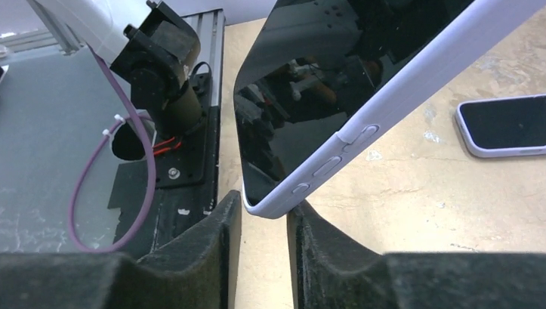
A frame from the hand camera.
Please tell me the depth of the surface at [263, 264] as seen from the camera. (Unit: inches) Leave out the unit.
12.3
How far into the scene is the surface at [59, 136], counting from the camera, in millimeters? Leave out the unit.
471
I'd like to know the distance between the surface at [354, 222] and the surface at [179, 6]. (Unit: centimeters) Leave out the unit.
52.2
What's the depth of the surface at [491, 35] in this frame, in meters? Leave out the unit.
0.059
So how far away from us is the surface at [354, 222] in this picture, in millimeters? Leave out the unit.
323
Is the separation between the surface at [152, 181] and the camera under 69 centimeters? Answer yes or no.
yes
